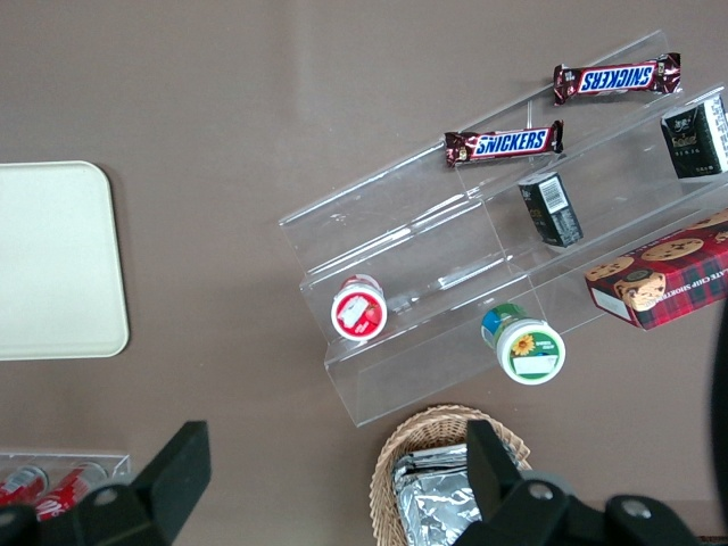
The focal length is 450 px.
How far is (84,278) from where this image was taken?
593 millimetres

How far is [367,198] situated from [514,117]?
20.3cm

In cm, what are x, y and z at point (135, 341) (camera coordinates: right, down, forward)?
(-31.4, 9.6, 60.6)

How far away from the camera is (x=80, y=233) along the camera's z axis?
1.912 ft

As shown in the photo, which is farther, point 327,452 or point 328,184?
point 327,452

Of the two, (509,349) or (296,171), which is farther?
(296,171)

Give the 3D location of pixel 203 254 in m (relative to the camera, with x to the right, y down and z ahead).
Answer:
(-0.217, -0.020, 0.584)

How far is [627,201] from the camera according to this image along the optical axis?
562 mm

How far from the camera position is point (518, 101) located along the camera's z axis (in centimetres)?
54.8

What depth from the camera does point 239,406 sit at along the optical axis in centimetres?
61.9

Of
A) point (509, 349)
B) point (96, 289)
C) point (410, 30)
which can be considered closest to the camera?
point (509, 349)

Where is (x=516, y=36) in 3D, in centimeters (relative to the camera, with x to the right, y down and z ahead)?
(17.3, -27.6, 53.8)

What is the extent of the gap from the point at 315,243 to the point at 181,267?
0.586ft

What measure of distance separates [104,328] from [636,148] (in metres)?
0.715

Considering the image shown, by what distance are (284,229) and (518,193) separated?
29.8 centimetres

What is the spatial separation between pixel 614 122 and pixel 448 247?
0.248 m

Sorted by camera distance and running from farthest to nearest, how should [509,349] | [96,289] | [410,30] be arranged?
[96,289] > [410,30] > [509,349]

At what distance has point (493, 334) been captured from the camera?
390 mm

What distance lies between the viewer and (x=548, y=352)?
13.70 inches

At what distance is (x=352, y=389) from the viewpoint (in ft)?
1.786

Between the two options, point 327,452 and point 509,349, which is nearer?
point 509,349

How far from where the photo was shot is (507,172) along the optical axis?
560 mm

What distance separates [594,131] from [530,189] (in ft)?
0.560
